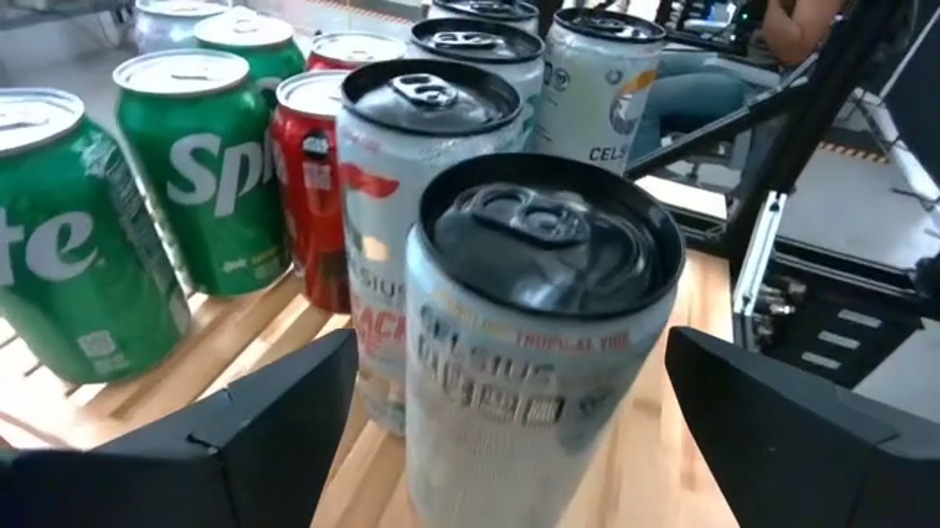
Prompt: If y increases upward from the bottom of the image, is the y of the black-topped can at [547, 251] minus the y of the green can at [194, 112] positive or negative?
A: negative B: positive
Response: A: negative

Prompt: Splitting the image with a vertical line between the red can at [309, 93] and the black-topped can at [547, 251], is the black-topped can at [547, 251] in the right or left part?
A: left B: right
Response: B: right

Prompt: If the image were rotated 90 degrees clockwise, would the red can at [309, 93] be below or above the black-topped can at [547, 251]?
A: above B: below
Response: A: above

